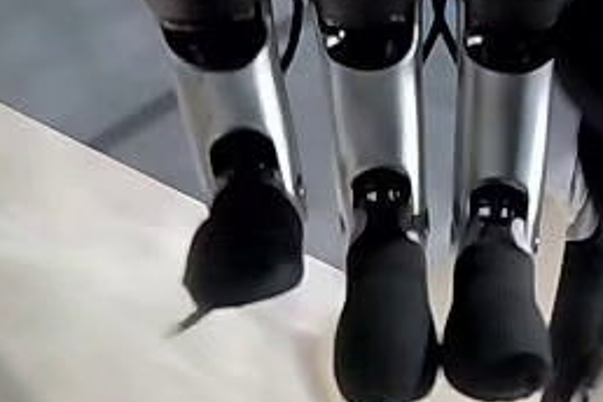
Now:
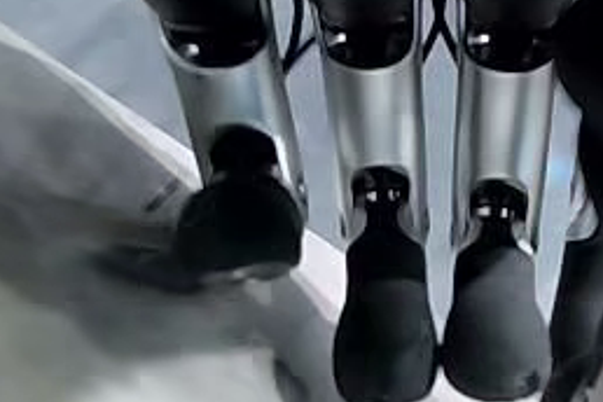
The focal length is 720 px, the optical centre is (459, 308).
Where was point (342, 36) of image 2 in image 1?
on the gripper
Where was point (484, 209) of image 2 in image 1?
on the gripper
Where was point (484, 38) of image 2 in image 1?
on the gripper
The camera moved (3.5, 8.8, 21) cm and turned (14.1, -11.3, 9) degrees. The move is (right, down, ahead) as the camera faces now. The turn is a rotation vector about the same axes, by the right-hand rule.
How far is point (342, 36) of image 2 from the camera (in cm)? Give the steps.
Match in image 1: it moves with the camera, so can't triangulate
Estimated depth ≈ 11.2 cm
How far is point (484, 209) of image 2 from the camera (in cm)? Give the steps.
Match in image 1: it moves with the camera, so can't triangulate
Estimated depth ≈ 13.8 cm
